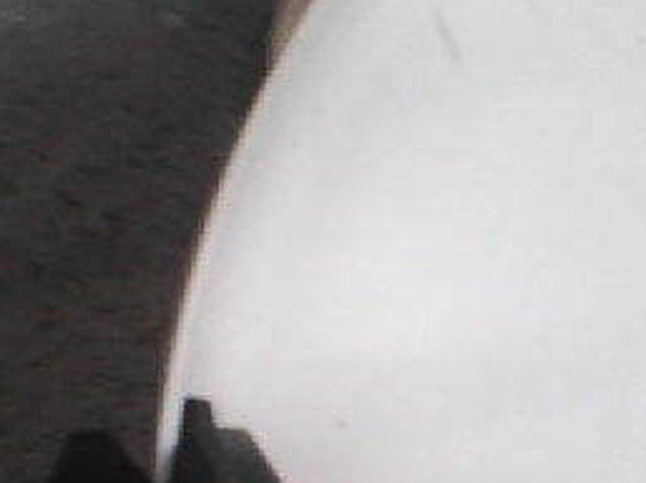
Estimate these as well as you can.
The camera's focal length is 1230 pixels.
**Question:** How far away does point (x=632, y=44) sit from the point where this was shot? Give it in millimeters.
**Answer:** 168

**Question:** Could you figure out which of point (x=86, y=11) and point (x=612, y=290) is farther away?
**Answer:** point (x=86, y=11)

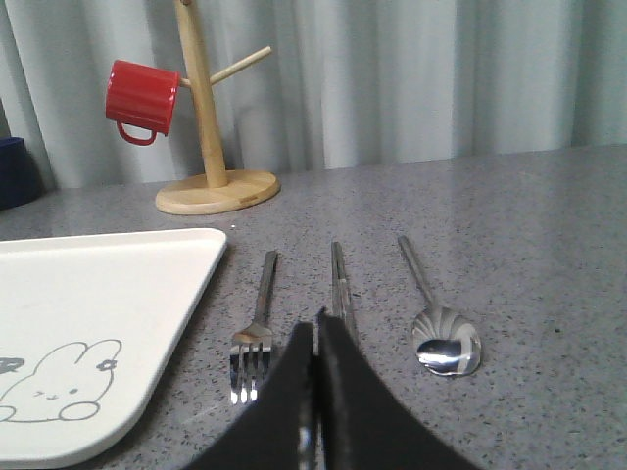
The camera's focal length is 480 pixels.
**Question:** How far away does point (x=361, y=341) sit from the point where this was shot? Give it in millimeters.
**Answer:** 290

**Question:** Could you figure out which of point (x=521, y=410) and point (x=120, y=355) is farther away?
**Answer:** point (x=120, y=355)

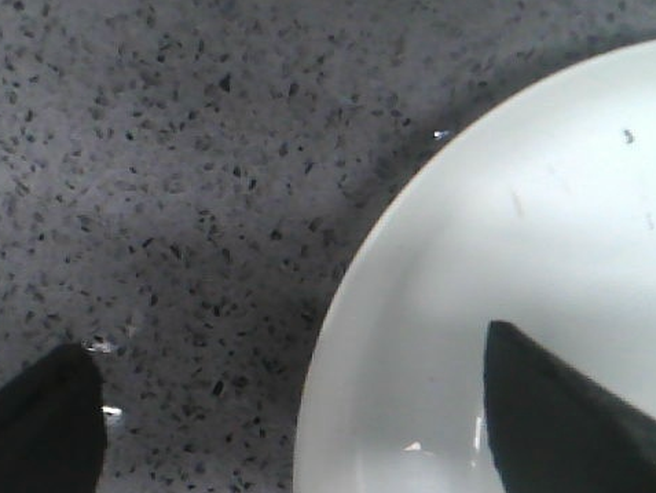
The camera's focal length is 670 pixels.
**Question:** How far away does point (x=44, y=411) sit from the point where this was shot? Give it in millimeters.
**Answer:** 89

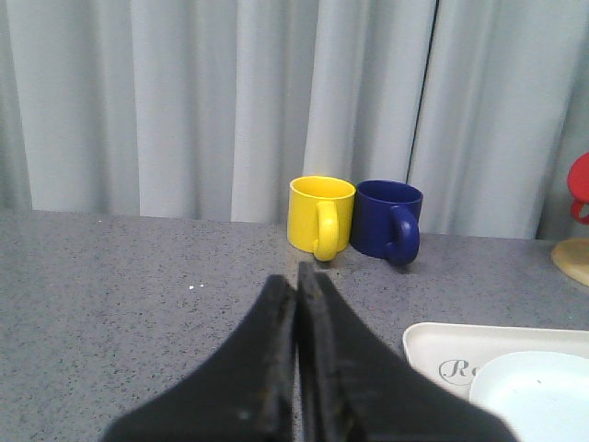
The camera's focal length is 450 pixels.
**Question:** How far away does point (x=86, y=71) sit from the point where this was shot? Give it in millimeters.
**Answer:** 627

